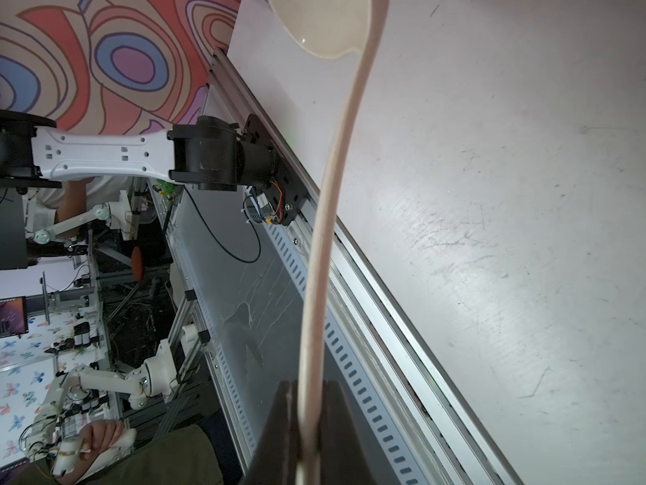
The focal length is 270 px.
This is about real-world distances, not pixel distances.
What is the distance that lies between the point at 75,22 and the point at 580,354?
0.77 m

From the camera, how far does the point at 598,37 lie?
193mm

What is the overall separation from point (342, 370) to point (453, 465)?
0.499ft

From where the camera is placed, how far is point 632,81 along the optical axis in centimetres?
18.4

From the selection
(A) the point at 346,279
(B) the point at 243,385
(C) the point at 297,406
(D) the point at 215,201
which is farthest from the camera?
(D) the point at 215,201

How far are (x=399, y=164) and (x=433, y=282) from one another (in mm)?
124

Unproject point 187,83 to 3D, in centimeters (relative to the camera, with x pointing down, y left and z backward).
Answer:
(-32.5, 29.7, -58.3)

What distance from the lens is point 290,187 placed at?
419mm

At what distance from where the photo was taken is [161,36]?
20.04 inches

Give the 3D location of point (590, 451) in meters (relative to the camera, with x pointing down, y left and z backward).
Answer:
(0.145, -0.200, -0.210)

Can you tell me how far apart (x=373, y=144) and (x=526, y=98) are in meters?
0.14

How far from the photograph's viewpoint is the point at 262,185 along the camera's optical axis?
45.1 cm

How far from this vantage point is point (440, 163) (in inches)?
10.66

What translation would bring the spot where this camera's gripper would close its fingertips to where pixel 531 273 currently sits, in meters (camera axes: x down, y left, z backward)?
(-0.027, -0.172, -0.132)

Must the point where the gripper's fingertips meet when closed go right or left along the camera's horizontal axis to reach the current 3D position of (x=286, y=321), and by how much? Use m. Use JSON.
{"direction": "left", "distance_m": 0.061}

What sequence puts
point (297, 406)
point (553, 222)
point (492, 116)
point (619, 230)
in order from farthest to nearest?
point (492, 116), point (553, 222), point (619, 230), point (297, 406)

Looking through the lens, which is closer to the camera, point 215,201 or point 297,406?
point 297,406

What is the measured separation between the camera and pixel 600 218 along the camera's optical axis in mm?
198

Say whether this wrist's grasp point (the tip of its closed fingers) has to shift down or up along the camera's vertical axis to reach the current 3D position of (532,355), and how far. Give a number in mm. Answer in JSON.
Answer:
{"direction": "down", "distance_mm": 36}

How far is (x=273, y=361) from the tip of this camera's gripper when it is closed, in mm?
445

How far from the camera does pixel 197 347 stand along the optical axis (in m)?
0.71

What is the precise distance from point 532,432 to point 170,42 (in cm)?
75.9

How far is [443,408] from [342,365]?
0.14 meters

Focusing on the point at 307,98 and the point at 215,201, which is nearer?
the point at 307,98

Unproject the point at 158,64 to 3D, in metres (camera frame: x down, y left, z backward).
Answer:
(-0.334, 0.332, -0.534)

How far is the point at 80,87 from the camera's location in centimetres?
48.9

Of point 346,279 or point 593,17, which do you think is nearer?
point 593,17
